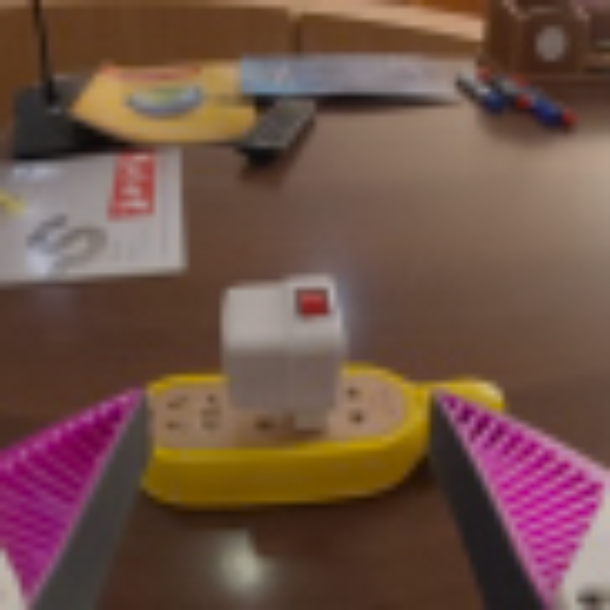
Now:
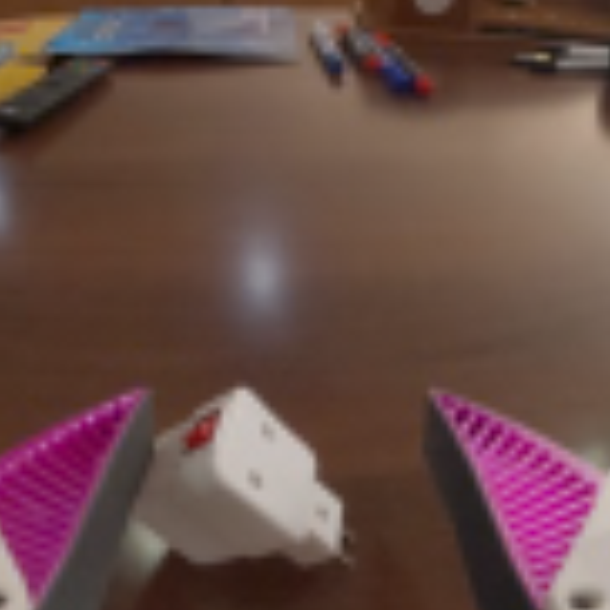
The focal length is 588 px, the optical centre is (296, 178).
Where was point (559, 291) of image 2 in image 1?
out of view
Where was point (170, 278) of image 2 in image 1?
[476, 259]
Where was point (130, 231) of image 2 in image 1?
[424, 230]
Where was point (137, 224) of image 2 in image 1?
[425, 226]
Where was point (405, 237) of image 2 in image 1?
out of view
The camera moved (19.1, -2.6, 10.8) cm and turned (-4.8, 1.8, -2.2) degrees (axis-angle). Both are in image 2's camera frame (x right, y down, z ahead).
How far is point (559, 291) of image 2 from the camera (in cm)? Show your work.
Same point in image 1: out of view, so can't triangulate
Depth ≈ 32.0 cm
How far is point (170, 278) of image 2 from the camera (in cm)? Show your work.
Same point in image 1: (476, 259)
Lens distortion: too large to triangulate
Depth ≈ 32.4 cm
